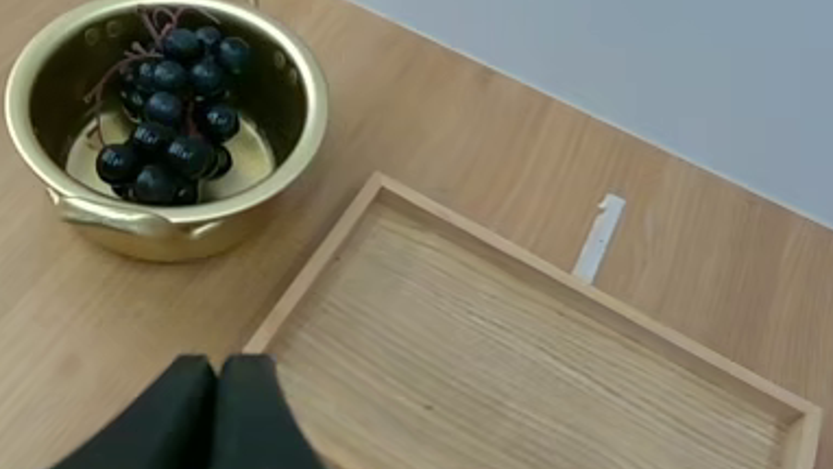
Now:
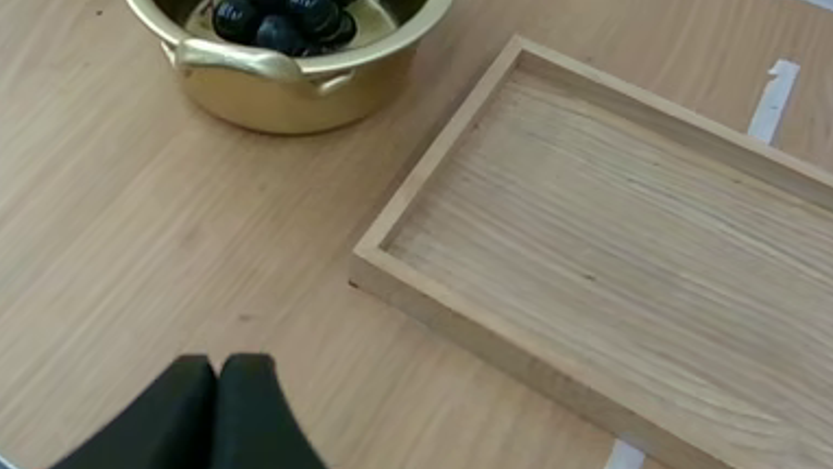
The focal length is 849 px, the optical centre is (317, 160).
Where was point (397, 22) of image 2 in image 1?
[270, 156]
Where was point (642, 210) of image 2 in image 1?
[478, 342]
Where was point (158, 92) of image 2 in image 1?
[42, 215]
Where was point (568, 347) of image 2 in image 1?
out of view
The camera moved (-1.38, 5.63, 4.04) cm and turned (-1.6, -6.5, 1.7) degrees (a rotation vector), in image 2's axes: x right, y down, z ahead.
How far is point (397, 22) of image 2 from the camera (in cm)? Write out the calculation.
Same point in image 1: (270, 156)
Lens distortion: small
Without the rotation = (270, 156) rotated by (1.6, 6.5, -1.7) degrees = (366, 132)
Disparity in y = 132 - 22 = 110 px
Pixels from centre = 132 - 160 = -28 px
Depth = (focal length × move down - pixels from centre × move ahead) / disparity = (849 × 5.63 - (-28) × 4.04) / 110 = (4779.87 - (-113.12)) / 110 = 4892.99 / 110 = 44.5 cm
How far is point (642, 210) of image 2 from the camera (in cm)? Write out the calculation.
Same point in image 1: (478, 342)
Lens distortion: small
Without the rotation = (478, 342) rotated by (1.6, 6.5, -1.7) degrees = (584, 316)
Disparity in y = 316 - 210 = 106 px
Pixels from centre = 316 - 160 = 156 px
Depth = (focal length × move down - pixels from centre × move ahead) / disparity = (849 × 5.63 - 156 × 4.04) / 106 = (4779.87 - 630.24) / 106 = 4149.63 / 106 = 39.1 cm
